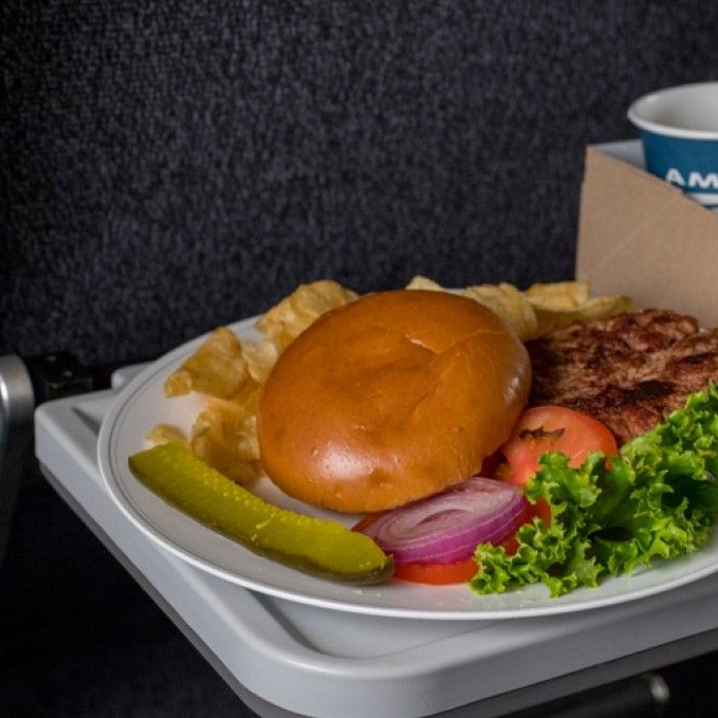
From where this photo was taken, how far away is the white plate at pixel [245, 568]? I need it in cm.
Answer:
Roughly 72.4 cm.
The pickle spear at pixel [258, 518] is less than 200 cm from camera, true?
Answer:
Yes
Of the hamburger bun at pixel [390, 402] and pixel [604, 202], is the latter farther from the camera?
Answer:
Yes
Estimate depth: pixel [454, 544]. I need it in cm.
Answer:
73.0 cm from the camera.
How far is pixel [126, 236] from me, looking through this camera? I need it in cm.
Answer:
About 91.9 cm from the camera.
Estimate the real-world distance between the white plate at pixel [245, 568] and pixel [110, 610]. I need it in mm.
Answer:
~329 mm
